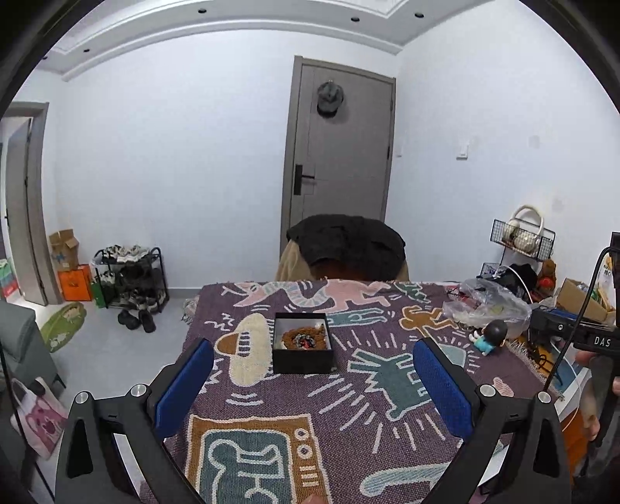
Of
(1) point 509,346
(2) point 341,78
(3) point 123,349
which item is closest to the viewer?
(1) point 509,346

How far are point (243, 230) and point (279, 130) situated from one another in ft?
2.715

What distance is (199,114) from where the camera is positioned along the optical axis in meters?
1.366

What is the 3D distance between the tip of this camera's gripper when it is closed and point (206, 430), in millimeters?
275

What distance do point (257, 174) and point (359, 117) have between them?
0.951 m

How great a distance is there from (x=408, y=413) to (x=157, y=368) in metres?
1.448

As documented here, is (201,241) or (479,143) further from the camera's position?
(201,241)

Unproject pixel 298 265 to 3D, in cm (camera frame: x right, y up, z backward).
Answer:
(-4.9, 1.5, -87.3)

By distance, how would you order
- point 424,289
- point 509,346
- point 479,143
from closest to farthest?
point 509,346
point 424,289
point 479,143

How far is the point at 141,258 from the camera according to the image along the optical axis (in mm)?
1501

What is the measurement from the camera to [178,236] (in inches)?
66.94

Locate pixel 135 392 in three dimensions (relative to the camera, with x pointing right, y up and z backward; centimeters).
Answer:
(-6.5, -4.5, -6.1)

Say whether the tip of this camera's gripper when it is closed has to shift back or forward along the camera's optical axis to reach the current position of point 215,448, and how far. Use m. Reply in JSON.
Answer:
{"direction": "forward", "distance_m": 0.105}

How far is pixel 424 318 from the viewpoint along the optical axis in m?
0.590

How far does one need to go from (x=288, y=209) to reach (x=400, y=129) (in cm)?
114.1

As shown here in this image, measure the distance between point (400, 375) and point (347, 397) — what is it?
4.66 inches

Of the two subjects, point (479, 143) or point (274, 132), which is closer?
point (479, 143)

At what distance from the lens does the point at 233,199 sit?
1702 millimetres

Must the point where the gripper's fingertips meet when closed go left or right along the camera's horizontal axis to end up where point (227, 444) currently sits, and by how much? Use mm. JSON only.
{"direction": "left", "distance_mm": 115}

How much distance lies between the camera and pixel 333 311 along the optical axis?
60.4 centimetres

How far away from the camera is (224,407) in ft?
1.011

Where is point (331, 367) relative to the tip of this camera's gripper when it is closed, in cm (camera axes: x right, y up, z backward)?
(3.5, -13.8, -26.8)

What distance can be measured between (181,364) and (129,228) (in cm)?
212.6

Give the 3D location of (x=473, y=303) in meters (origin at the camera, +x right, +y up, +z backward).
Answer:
(0.469, -0.098, -0.572)

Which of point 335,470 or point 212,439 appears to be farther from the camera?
point 212,439

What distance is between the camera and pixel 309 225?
3.075 feet

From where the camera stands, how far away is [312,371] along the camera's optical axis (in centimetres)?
39.8
